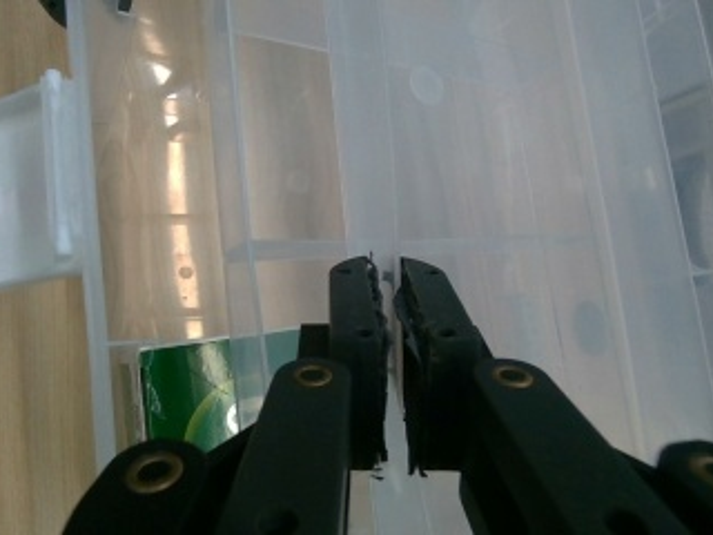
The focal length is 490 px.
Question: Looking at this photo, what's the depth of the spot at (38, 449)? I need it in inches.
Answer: About 8.3 inches from the camera.

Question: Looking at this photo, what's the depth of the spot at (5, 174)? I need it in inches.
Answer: About 7.0 inches from the camera.

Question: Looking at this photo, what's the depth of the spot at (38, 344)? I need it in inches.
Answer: About 8.6 inches from the camera.

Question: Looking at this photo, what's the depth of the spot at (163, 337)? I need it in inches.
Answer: About 9.7 inches from the camera.

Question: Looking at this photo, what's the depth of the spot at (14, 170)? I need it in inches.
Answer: About 6.9 inches from the camera.

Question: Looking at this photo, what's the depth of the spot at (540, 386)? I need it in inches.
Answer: About 2.9 inches from the camera.

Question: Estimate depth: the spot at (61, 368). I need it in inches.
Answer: 8.7 inches or so.

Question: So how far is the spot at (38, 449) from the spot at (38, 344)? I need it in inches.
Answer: It comes to 1.8 inches.

